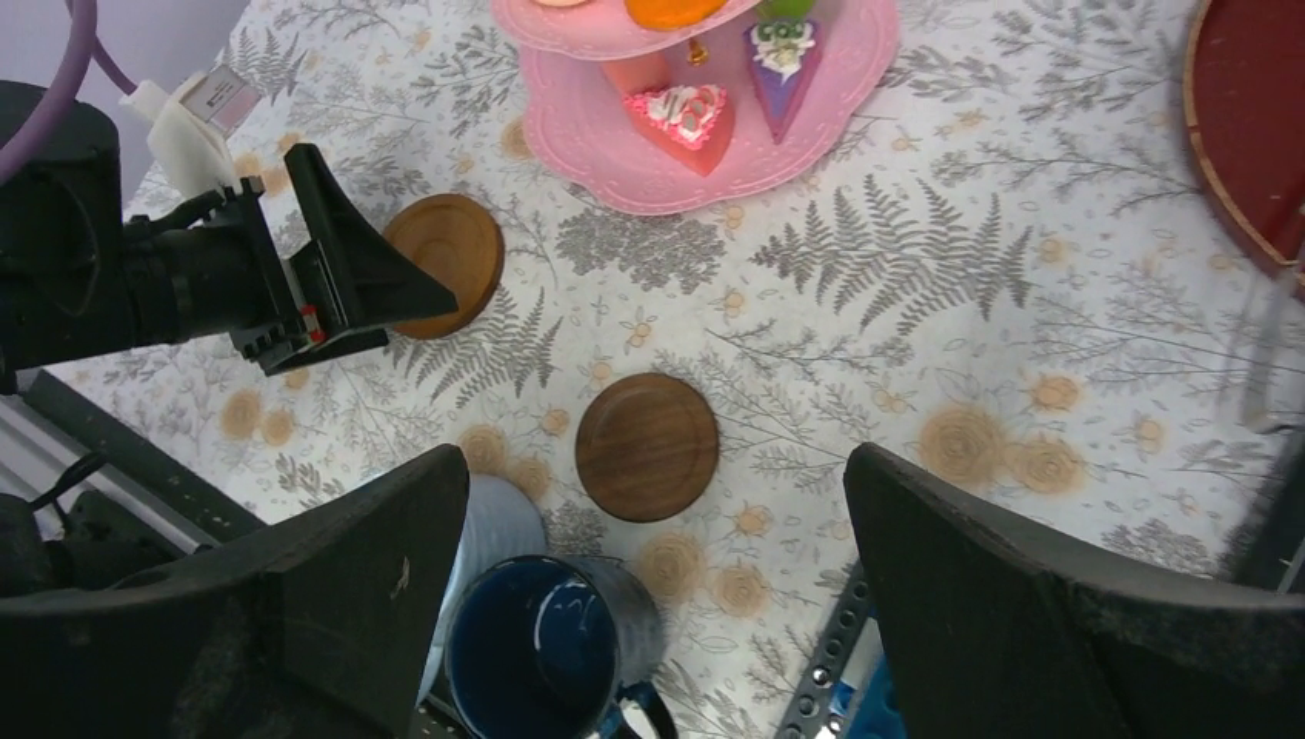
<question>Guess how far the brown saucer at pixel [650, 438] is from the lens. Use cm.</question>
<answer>39.9 centimeters</answer>
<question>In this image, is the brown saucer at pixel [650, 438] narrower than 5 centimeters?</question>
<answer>no</answer>
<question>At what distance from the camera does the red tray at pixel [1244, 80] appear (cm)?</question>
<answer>35.5 centimeters</answer>
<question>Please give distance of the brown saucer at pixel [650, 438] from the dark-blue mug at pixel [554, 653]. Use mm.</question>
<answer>134 millimeters</answer>
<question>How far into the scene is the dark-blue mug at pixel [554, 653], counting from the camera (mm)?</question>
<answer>377 millimeters</answer>
